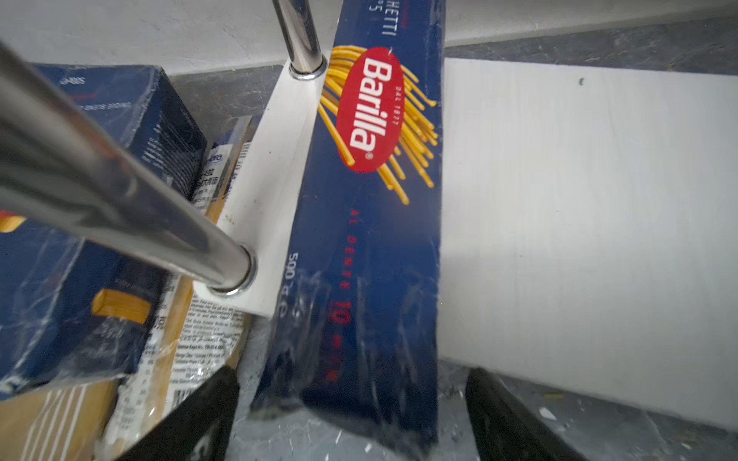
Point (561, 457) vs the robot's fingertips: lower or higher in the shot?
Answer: lower
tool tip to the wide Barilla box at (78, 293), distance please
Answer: 14.9 cm
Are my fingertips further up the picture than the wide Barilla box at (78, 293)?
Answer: no
